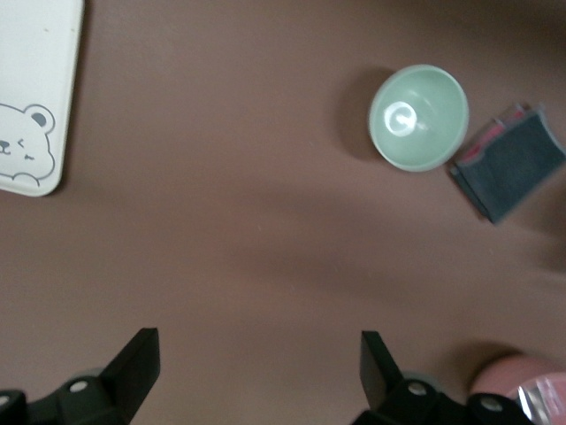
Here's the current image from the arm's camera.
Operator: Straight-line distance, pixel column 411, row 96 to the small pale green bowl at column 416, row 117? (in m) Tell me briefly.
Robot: Straight line: 0.029 m.
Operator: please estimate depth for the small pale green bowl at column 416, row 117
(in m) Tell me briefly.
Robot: Estimated at 0.450 m.
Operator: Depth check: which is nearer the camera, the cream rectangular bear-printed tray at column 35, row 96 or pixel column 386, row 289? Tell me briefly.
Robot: The cream rectangular bear-printed tray at column 35, row 96 is in front.
